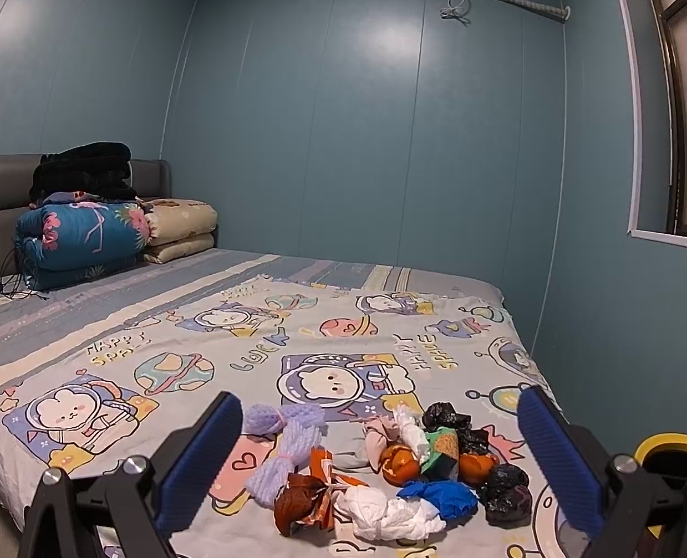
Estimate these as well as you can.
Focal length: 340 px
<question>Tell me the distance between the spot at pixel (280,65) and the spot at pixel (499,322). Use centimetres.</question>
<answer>Just about 198.0 centimetres.</answer>
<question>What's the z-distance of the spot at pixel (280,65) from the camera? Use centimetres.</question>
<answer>The spot at pixel (280,65) sits about 187.5 centimetres away.</answer>
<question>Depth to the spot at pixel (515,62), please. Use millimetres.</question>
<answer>Close to 1480 millimetres.</answer>
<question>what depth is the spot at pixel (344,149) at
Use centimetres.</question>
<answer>Somewhere near 186.2 centimetres.</answer>
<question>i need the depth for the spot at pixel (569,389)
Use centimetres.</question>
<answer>Looks like 112.2 centimetres.</answer>
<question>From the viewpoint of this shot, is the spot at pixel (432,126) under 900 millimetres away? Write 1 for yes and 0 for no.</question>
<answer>0</answer>
